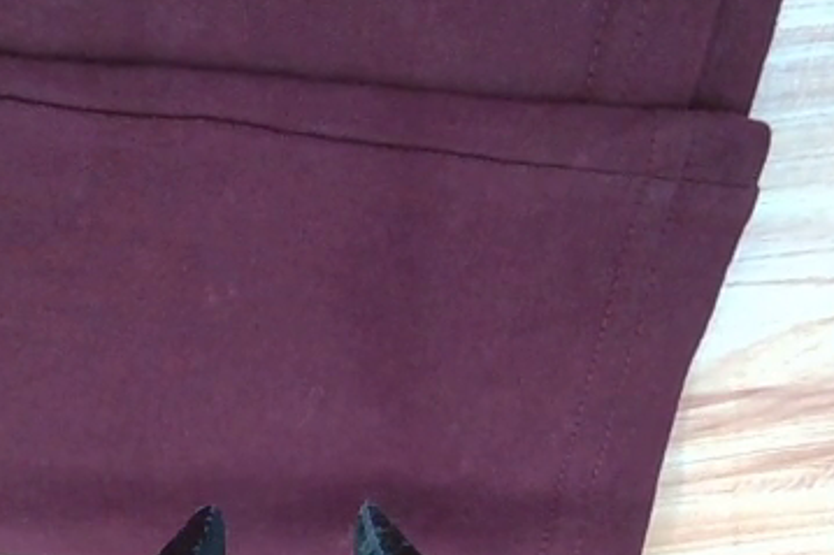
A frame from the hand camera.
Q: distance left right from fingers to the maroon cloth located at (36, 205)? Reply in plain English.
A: For the maroon cloth: 5.2 cm left.
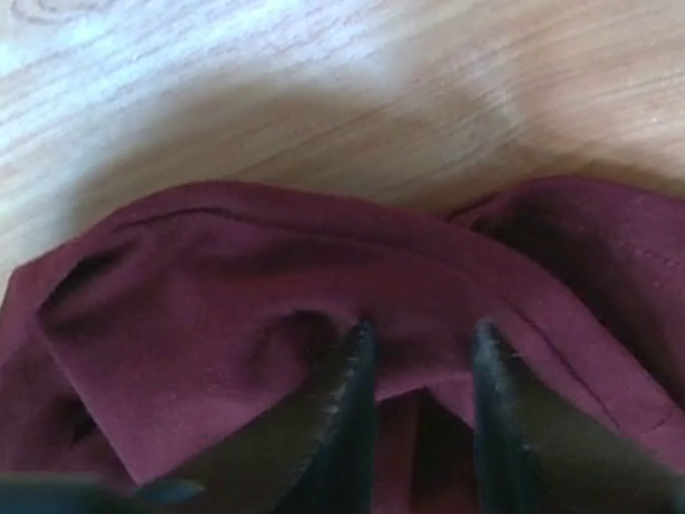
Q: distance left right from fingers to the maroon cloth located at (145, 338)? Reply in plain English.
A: For the maroon cloth: 5.4 cm left.
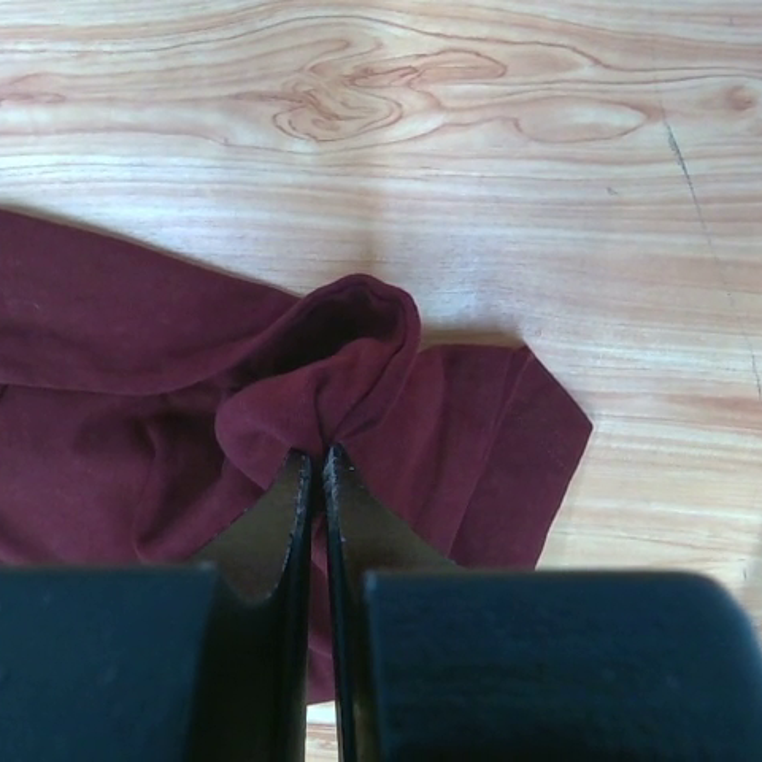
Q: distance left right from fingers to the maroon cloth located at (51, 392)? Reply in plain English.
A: For the maroon cloth: 11.0 cm left.
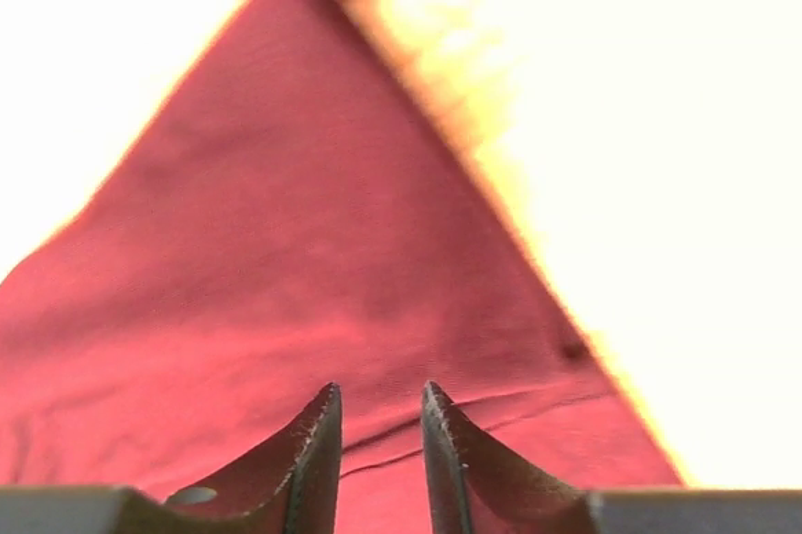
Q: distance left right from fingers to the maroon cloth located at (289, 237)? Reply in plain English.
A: For the maroon cloth: 2.6 cm left.
